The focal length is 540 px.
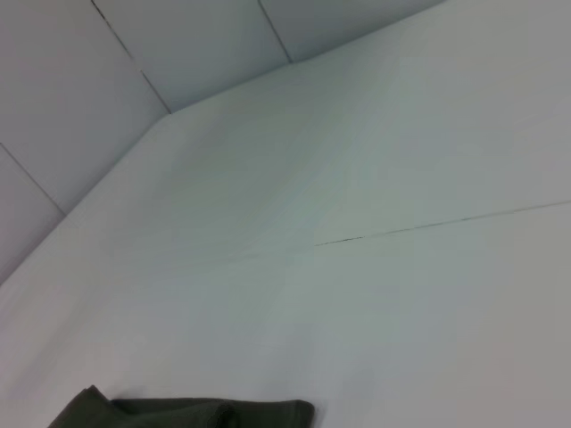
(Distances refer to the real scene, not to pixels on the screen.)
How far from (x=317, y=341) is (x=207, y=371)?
4.20 inches

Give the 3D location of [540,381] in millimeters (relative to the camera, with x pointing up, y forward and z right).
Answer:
(-92, 303, 138)

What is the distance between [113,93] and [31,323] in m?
0.625

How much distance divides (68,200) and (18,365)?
0.498 metres

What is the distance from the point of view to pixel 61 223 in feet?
3.507

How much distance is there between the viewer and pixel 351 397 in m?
0.359

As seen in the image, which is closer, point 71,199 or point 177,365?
point 177,365

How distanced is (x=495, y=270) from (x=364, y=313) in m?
0.100

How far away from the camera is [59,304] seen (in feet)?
2.471

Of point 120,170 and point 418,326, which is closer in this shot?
point 418,326

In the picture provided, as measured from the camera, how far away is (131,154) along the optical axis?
1.196 m

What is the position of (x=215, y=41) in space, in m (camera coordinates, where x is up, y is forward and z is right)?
(0.361, 1.119, -0.155)

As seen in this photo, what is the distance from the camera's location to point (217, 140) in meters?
0.960

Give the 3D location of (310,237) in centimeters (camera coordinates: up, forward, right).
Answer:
(-2.1, 54.3, 2.0)

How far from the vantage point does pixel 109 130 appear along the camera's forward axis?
1197mm

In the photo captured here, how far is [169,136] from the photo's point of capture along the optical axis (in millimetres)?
1148

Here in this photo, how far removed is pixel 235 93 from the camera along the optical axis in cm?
114.2

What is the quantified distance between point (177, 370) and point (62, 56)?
86.9 centimetres

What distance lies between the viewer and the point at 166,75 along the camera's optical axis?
1.239m

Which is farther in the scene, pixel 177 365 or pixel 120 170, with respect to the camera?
pixel 120 170

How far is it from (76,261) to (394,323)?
618 mm

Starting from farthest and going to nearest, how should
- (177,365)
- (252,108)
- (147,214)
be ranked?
(252,108) → (147,214) → (177,365)

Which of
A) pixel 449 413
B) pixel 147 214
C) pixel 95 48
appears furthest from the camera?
pixel 95 48
